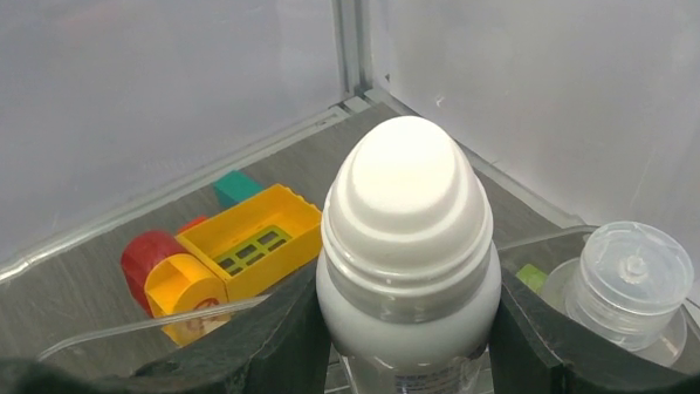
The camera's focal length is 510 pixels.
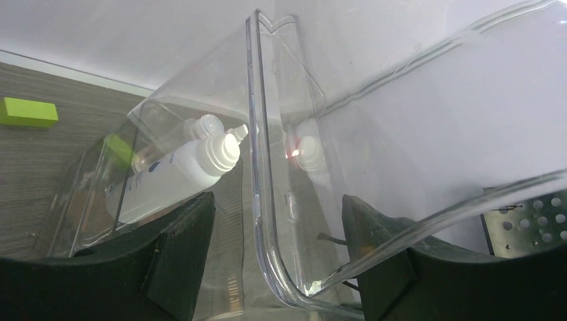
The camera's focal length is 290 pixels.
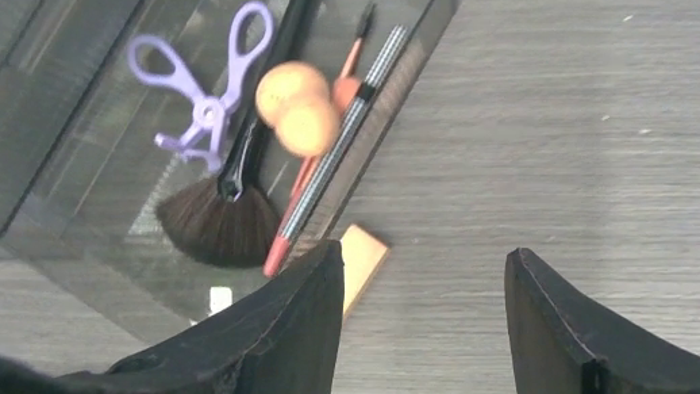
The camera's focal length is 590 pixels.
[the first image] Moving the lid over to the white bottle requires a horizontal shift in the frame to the left.
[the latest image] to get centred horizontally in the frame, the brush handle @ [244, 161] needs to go right.
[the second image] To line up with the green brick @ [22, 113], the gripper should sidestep left.
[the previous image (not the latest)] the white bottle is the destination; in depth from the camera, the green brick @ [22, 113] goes closer
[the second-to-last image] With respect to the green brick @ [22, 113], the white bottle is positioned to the right in the frame.
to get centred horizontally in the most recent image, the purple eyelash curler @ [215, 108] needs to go right.
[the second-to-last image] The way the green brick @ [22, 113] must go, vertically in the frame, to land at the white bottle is down.
